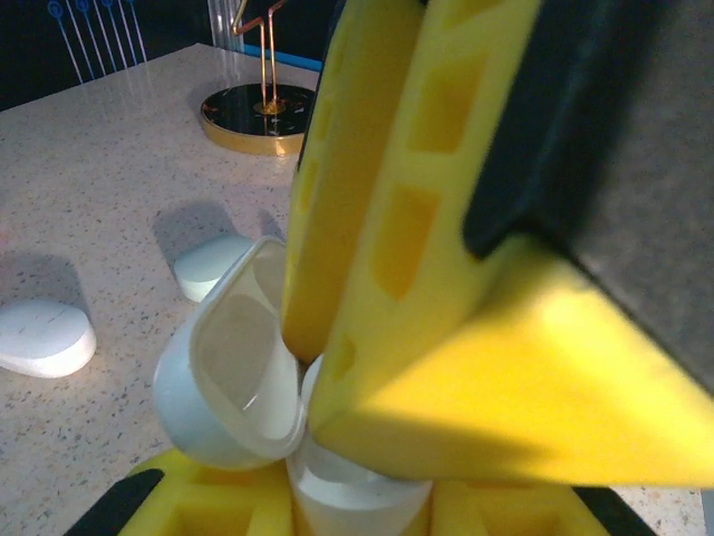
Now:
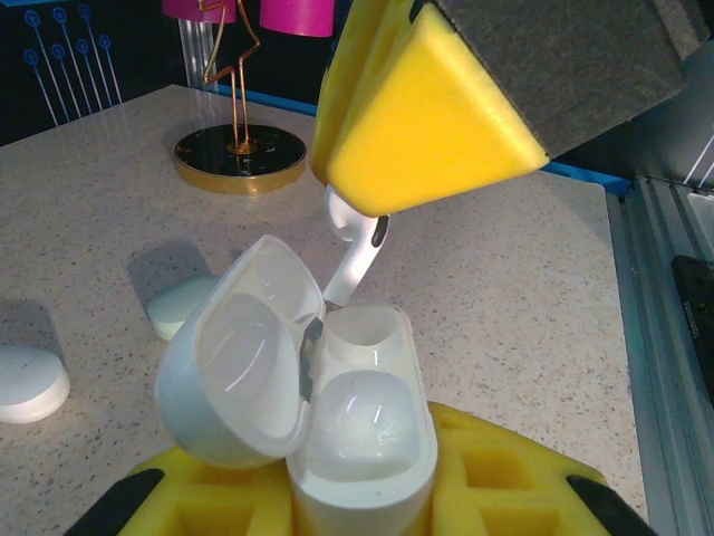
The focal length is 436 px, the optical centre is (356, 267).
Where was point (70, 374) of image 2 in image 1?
[97, 331]
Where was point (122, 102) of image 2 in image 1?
[146, 60]
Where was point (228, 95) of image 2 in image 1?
[255, 55]
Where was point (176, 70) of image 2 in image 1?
[202, 29]
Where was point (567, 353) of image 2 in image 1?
hidden
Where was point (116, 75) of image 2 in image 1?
[141, 32]
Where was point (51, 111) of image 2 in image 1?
[76, 67]
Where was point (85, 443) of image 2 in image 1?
[112, 401]
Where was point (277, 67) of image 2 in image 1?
[305, 26]
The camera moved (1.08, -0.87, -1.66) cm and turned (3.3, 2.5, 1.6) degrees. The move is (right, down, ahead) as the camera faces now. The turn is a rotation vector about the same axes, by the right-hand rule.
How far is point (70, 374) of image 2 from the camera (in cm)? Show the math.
Match in image 1: (97, 331)
Lens distortion: small
Corrected for the turn = (97, 331) rotated by (-3.3, -2.5, -1.6) degrees = (70, 367)
Shift in y = 367 - 374 = -7 px, too small to triangulate
Depth ≈ 28.4 cm
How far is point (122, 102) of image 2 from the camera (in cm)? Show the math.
Match in image 1: (146, 60)
Lens distortion: small
Corrected for the turn = (146, 60) rotated by (-3.3, -2.5, -1.6) degrees = (122, 92)
Shift in y = 92 - 102 = -10 px
Pixels from centre = 92 - 267 = -175 px
Depth = (focal length · move down - pixels from centre · move ahead) / shift = (436 · (-0.87) - (-175) · (-1.66)) / (-10) = (-379.32 - 290.5) / (-10) = -669.82 / (-10) = 67.0 cm
